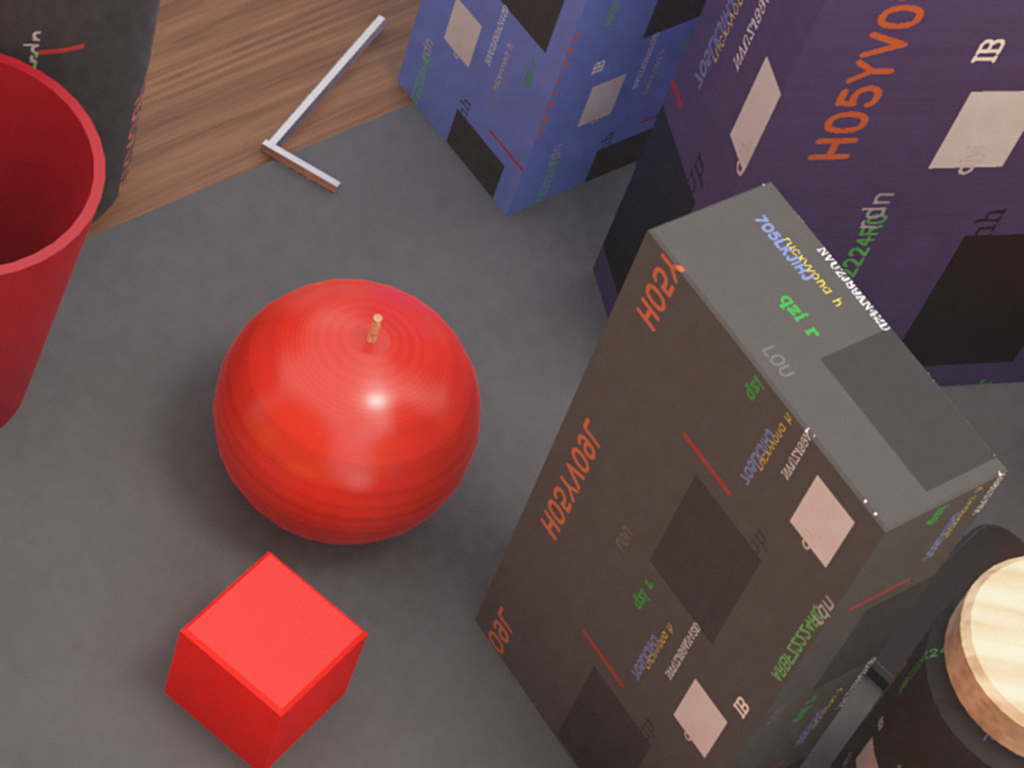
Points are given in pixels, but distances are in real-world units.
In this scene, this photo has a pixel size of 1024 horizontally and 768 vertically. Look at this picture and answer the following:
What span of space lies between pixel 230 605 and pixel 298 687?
30mm

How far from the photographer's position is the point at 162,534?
0.751 meters

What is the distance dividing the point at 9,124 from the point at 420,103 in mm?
185

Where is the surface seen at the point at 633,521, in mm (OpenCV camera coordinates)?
(32, 36, 665)

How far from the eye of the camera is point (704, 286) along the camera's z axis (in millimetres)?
606

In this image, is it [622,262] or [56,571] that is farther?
[622,262]

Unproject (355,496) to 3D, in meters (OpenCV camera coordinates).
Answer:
(-0.044, 0.032, 0.717)

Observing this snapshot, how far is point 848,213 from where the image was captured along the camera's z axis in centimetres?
75.9

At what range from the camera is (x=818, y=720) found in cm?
68.3

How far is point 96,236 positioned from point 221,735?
181 millimetres

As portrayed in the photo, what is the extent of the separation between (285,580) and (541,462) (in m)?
0.120

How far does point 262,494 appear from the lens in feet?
2.387

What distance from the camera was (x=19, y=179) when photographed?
73.8cm

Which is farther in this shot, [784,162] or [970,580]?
[970,580]

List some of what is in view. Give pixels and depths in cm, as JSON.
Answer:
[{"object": "cube", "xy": [264, 662], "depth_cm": 69.2}, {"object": "box", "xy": [730, 504], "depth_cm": 62.5}]

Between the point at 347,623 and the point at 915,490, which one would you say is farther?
the point at 347,623

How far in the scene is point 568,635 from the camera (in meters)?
0.715

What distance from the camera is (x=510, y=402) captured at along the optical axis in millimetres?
810
